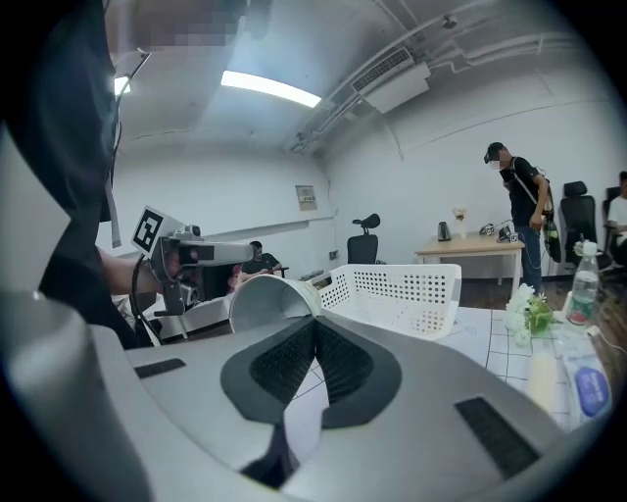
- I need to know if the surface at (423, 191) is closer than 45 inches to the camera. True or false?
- false
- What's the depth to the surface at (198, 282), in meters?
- 0.195 meters from the camera.
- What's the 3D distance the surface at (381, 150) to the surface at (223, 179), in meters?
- About 2.778 meters, straight-line.
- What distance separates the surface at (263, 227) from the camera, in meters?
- Estimated at 2.612 meters.
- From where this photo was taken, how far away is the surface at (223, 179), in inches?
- About 85.5 inches.
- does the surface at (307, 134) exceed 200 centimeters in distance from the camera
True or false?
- true
